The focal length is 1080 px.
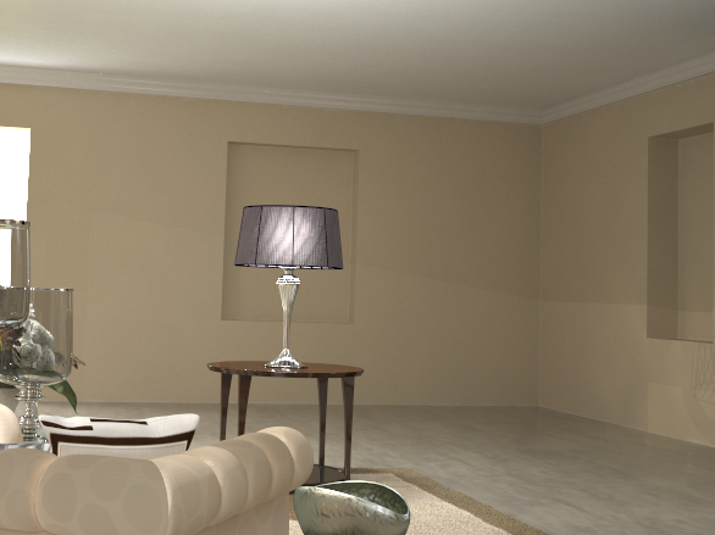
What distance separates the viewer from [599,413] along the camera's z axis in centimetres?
786

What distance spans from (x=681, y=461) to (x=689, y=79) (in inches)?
95.3

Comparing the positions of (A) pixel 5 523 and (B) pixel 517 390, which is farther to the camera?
(B) pixel 517 390

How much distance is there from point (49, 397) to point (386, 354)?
2533 mm

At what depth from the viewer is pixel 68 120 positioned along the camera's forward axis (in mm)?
7641

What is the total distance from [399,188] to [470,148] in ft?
2.22

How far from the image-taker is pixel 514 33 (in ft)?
20.6

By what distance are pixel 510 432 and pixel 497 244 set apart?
2.09 metres

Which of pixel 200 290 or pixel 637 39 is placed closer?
pixel 637 39

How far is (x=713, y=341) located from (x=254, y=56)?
335 centimetres

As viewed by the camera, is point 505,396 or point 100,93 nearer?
point 100,93

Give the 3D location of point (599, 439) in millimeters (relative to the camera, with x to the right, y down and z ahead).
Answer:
(1463, 1039, 6779)

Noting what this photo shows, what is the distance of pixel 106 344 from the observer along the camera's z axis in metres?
7.71

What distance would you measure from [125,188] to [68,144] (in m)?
0.51

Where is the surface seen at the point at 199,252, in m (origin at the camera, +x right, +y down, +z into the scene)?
(-1.17, -0.11, 7.92)

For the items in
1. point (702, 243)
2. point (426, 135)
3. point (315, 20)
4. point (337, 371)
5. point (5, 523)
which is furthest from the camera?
point (426, 135)

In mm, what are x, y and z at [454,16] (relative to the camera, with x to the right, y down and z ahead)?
(530, -1377, 5913)

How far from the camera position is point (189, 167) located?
7.91 metres

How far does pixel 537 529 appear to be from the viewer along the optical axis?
12.9 ft

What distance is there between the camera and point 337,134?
325 inches

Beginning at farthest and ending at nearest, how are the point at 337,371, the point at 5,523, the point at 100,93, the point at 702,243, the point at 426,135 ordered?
1. the point at 426,135
2. the point at 100,93
3. the point at 702,243
4. the point at 337,371
5. the point at 5,523

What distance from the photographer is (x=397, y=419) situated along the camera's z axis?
736 cm

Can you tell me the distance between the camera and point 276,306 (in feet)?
27.0
